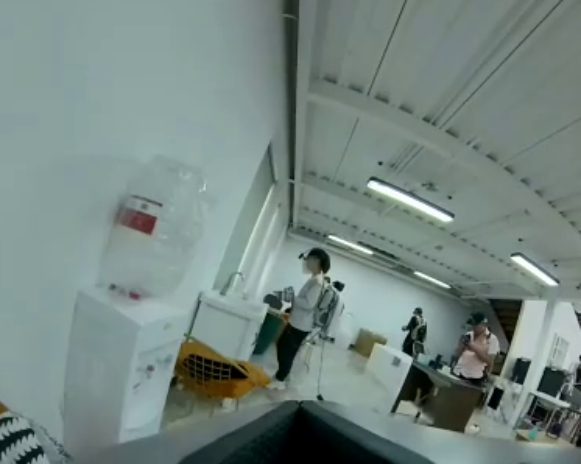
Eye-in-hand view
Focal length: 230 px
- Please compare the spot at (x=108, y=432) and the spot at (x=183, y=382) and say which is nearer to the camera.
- The spot at (x=108, y=432).
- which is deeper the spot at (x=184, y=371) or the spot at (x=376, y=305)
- The spot at (x=376, y=305).
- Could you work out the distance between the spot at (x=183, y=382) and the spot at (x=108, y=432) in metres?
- 0.45 meters.
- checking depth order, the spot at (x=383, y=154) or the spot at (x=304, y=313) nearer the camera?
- The spot at (x=304, y=313).
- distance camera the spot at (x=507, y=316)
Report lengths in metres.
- 3.84 meters.
